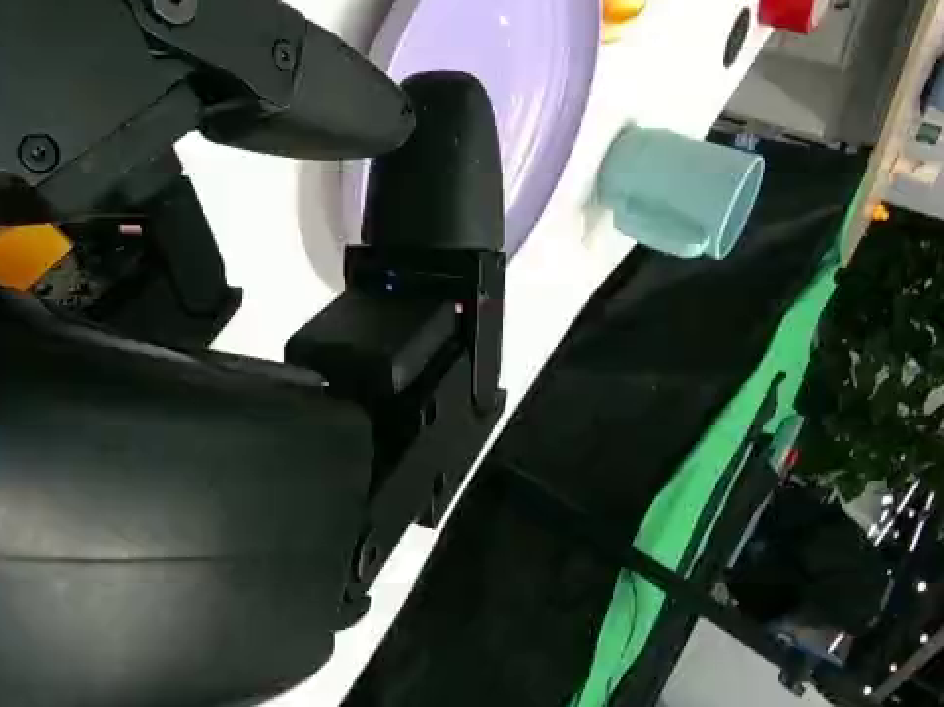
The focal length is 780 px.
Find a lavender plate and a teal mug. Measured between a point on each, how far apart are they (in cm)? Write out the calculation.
Lavender plate: pixel (505, 4), depth ≈ 36.0 cm
Teal mug: pixel (680, 195), depth ≈ 52.8 cm
Gap in the image plane ≈ 16.6 cm
Depth gap = 52.8 - 36.0 = 16.8 cm
Distance = √(gap in the image plane² + depth gap²) = √(16.6² + 16.8²) = 23.6 cm
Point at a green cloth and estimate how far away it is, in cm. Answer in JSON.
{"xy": [674, 513], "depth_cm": 92.5}
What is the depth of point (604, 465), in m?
0.927
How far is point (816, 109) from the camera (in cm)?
203.5
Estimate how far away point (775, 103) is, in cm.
209.9
